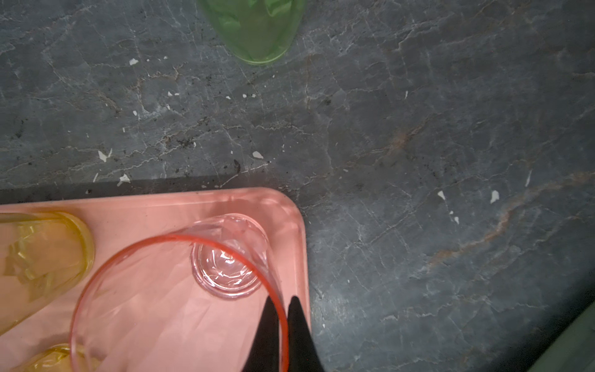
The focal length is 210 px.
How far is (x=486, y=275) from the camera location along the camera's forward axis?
18.3cm

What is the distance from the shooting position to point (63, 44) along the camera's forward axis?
0.168 meters

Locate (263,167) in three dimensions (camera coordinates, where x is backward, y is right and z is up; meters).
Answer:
(-0.175, -0.017, 0.015)

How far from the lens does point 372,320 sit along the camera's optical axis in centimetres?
18.1

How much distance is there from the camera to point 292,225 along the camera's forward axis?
0.172 metres

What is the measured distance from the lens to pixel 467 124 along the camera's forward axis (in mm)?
179

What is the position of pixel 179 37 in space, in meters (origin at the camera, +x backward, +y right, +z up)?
(-0.171, -0.086, 0.114)

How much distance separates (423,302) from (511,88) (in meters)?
0.189

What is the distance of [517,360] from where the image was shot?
7.28 inches

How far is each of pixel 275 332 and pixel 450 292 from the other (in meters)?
0.190

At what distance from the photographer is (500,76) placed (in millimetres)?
179

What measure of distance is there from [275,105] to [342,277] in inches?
5.83

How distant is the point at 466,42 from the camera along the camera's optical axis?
0.178 m

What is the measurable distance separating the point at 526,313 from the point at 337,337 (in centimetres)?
16.9

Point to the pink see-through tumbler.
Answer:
[225,272]

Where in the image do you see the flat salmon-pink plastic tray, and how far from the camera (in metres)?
(154,206), 0.169 metres
